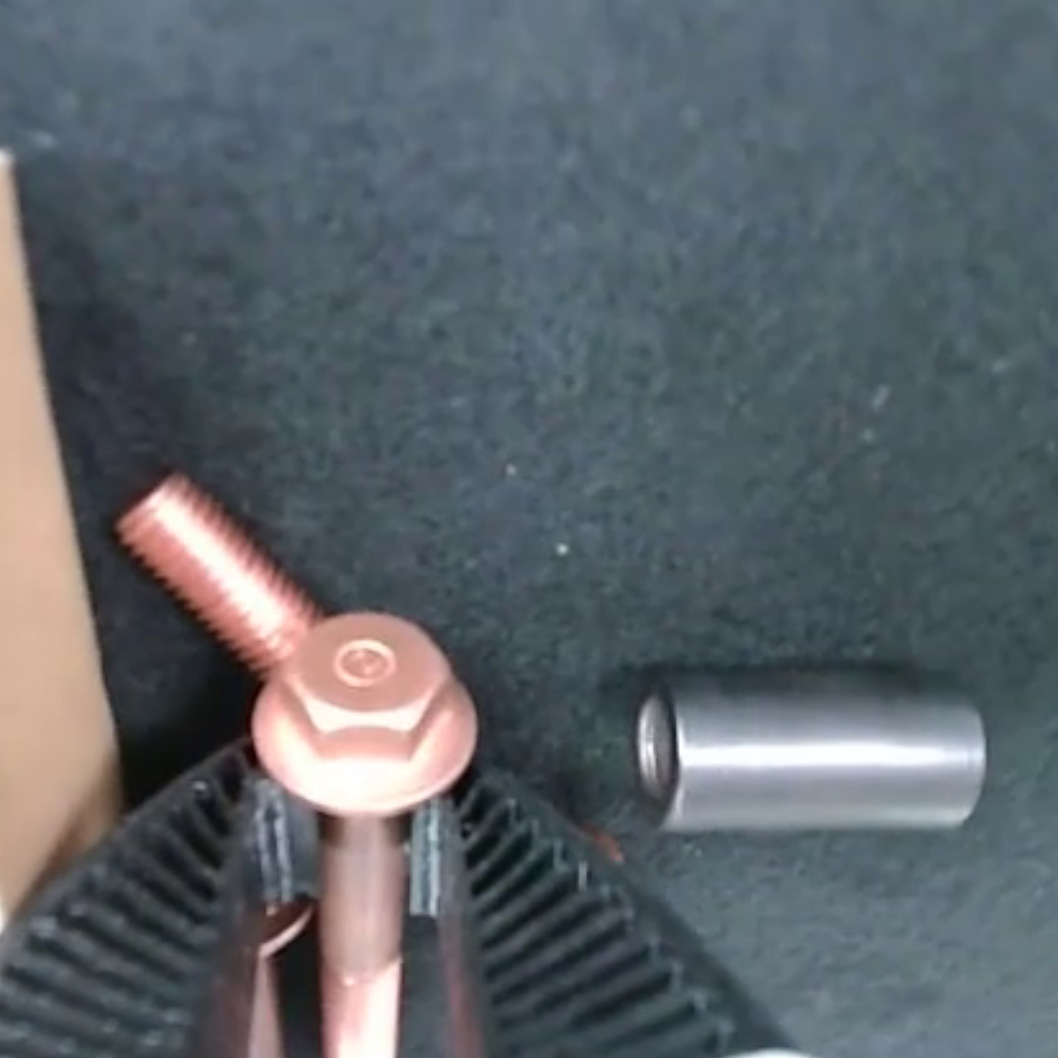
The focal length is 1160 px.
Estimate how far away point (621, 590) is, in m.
0.121
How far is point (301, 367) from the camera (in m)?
0.108
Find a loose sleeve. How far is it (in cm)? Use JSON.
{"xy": [821, 754], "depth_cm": 11.8}
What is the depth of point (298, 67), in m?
0.096
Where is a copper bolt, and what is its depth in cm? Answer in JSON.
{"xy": [367, 718], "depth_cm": 10.4}
